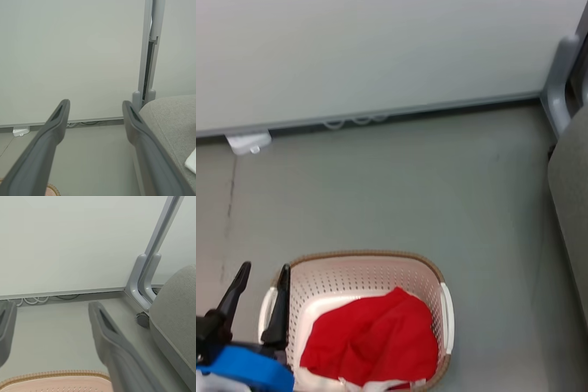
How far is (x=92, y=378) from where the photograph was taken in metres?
0.419

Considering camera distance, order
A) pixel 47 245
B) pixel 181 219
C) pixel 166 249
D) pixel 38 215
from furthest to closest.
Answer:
pixel 166 249
pixel 181 219
pixel 47 245
pixel 38 215

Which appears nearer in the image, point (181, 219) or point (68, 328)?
point (68, 328)

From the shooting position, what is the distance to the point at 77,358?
61.8 cm

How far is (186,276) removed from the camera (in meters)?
0.591

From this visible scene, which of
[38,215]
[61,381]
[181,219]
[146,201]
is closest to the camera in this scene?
[61,381]

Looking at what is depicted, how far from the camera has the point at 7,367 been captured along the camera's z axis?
51.9cm

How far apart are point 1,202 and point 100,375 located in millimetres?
500

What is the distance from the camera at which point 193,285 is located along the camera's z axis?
56.1 centimetres

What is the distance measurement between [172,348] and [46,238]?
50.4cm

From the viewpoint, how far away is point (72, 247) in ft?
2.164

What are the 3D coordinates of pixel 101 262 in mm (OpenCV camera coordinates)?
(12, -121, 759)

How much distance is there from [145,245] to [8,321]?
0.775 m

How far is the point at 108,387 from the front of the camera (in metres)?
0.423

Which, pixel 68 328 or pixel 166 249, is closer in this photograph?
pixel 68 328

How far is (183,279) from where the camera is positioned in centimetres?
59.5

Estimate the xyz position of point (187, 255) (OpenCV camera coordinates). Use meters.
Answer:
(0.389, -0.171, 0.946)

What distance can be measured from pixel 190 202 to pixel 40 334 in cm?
72.1

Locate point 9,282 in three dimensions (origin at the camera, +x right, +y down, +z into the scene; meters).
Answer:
(-0.309, -0.041, 0.632)

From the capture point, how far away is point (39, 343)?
0.623 metres

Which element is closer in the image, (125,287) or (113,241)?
(113,241)

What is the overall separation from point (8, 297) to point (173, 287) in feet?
1.793

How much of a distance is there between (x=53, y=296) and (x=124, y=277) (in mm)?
320
